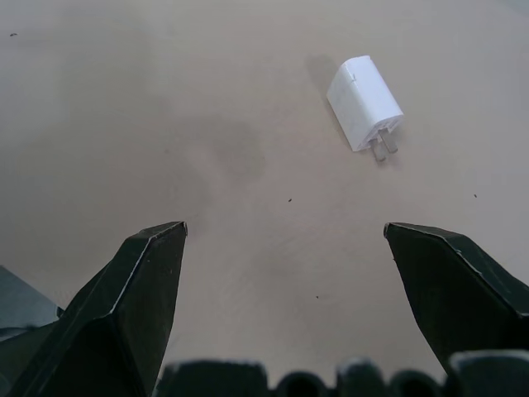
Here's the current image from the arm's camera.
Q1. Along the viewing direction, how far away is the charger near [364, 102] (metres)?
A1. Approximately 0.174m.

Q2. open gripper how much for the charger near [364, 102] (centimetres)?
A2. Approximately 3.3cm.

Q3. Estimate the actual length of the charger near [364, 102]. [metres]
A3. Approximately 0.058m.

